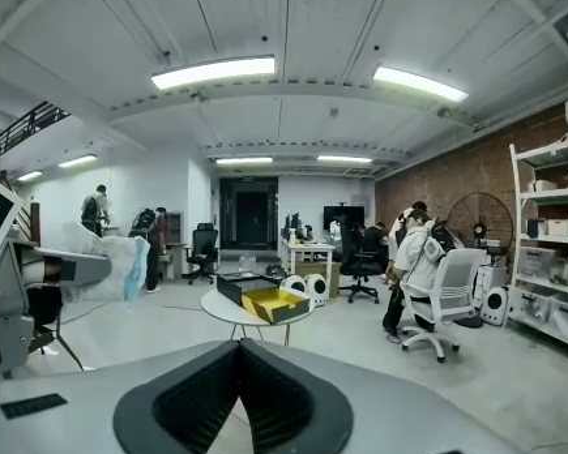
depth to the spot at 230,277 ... 0.88 meters
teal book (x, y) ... Not in view
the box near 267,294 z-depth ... 0.81 meters
